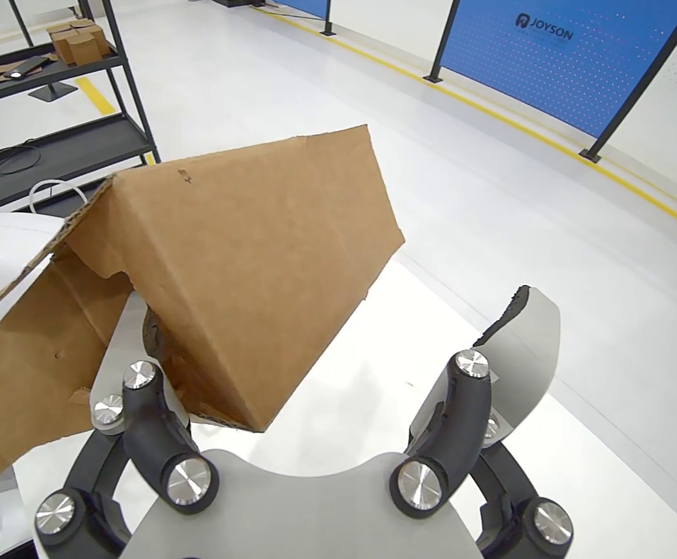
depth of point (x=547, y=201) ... 1.77 m
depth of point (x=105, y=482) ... 0.07 m
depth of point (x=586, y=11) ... 1.78 m
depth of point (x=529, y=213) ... 1.69 m
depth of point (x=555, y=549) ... 0.06 m
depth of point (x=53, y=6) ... 2.57 m
